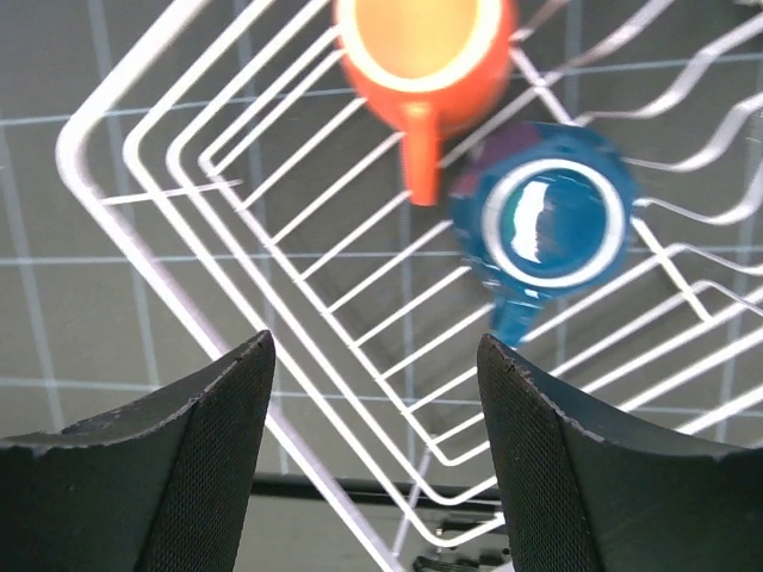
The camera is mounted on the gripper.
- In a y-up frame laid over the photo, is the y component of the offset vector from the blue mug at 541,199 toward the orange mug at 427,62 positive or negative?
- Positive.
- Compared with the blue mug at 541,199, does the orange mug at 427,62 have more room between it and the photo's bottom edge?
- Yes.
